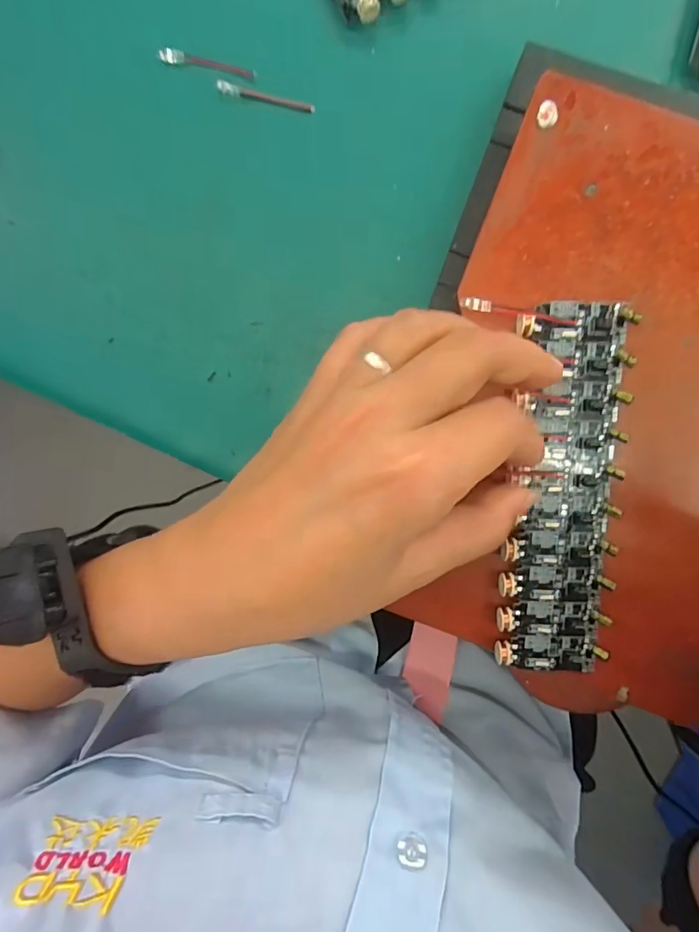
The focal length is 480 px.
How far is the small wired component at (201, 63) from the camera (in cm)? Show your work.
Endpoints: (157, 53), (253, 81)
Actual span: about 4.8 cm
Span in pixels = sqrt((253 - 157)^2 + (81 - 53)^2) = 100 px
Depth = focal length * actual span / span in pixels = 480 * 4.8 / 100 = 23.0 cm
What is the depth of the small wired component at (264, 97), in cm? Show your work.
Endpoints: (216, 86), (313, 113)
Actual span: about 4.9 cm
Span in pixels = sqrt((313 - 216)^2 + (113 - 86)^2) = 101 px
Depth = focal length * actual span / span in pixels = 480 * 4.9 / 101 = 23.3 cm
